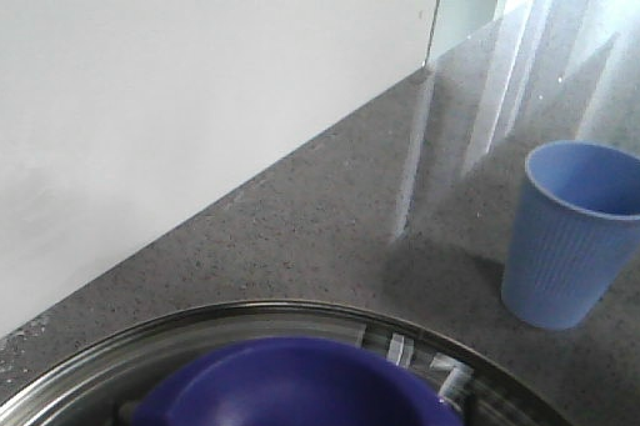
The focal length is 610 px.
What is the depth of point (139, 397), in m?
0.169
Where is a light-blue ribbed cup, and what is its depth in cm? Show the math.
Position in the image: (593, 199)
Endpoints: (571, 327), (606, 146)
Size in pixels = sqrt((606 - 571)^2 + (327 - 146)^2) = 184 px
True size: about 11.7 cm
Depth = focal length * true size / size in pixels = 610 * 11.7 / 184 = 38.8 cm
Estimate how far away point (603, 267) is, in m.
0.367
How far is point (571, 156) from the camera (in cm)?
39.1
